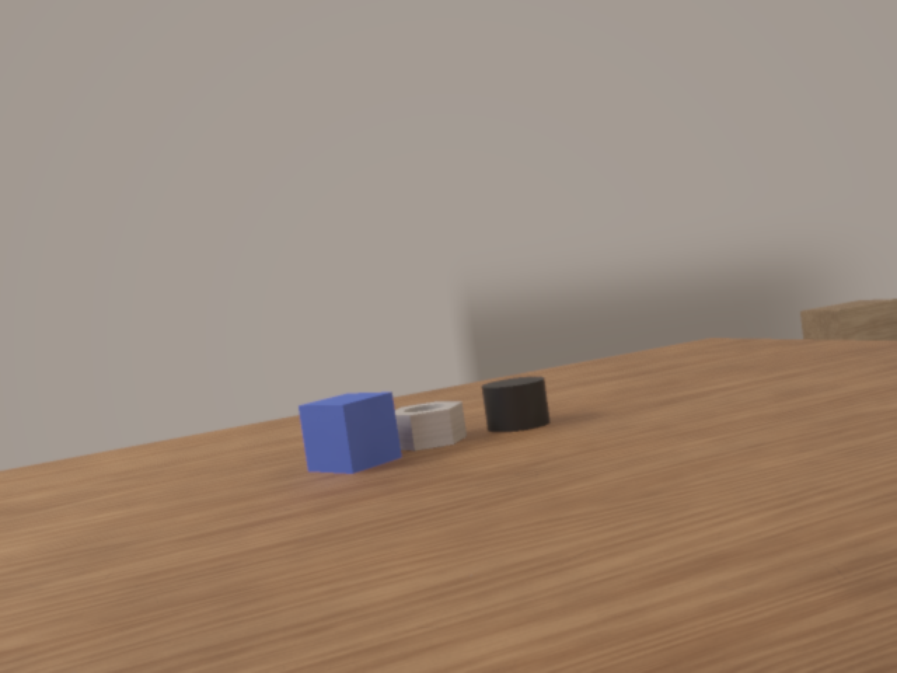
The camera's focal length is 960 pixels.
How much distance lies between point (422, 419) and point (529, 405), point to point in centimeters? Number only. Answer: 5.3
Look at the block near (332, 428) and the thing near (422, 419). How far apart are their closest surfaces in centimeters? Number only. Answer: 1.2
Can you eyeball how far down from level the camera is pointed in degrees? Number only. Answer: 4
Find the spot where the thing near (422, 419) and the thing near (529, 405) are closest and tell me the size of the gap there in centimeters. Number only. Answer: 1.2
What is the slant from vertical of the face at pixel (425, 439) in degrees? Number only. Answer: 0
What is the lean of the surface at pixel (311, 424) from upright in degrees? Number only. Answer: 0
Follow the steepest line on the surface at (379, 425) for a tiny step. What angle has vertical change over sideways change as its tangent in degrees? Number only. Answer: 90
